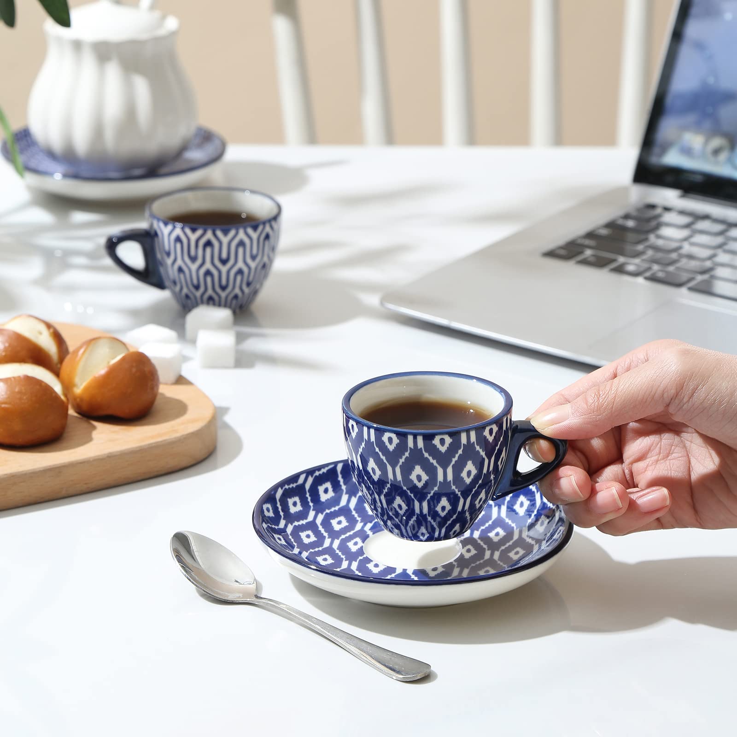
As far as I can tell, the sugar cube at [151, 335] is 0.759 meters from the camera.
The blue patterned saucer at [350, 529] sits 0.583 meters from the camera.
The scene depth at the blue patterned espresso cup at [435, 458] is 0.531 meters.
The spot at [82, 382] lies at roughly 0.667 meters from the camera.
The distance from the camera to the spot at [595, 215] is 0.923 meters.
